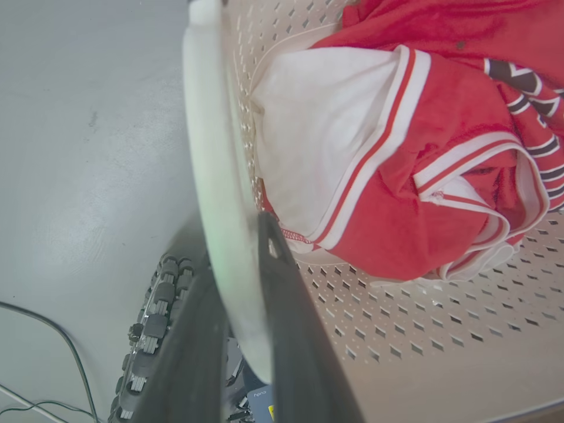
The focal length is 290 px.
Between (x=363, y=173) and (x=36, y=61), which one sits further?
(x=36, y=61)

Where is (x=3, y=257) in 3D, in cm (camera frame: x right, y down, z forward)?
(-38.6, 6.5, 35.8)

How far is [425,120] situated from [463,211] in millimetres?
81

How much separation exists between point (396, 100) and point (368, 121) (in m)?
0.023

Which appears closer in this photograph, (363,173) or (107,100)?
(363,173)

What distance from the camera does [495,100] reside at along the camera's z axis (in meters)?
0.213

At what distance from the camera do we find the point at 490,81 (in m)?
0.209

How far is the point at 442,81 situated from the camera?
0.205 meters

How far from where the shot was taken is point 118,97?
12.42 inches

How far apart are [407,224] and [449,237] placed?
1.41 inches

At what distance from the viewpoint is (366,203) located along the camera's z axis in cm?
22.7

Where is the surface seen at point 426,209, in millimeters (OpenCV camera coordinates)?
(110, -2, 230)

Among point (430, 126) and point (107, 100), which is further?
point (107, 100)

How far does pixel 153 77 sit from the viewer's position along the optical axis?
316mm

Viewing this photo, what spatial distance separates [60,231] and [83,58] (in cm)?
22.6

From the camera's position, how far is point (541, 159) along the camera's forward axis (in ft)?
0.749

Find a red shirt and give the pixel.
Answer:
[410,177]

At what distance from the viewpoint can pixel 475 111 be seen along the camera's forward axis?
0.701ft
